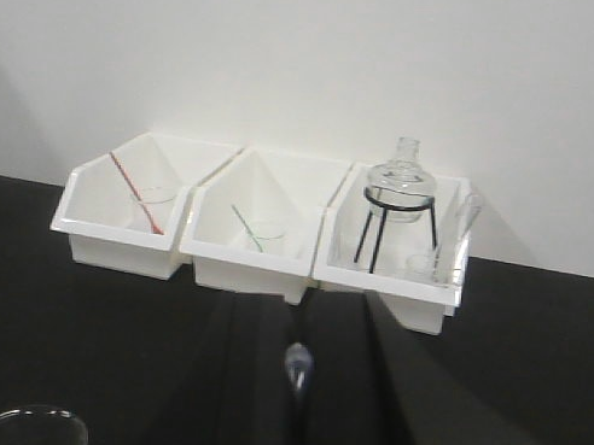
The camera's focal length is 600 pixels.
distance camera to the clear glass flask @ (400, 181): 646 mm
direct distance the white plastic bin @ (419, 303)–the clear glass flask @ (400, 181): 130 mm
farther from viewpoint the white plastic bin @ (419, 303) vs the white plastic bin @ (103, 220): the white plastic bin @ (103, 220)
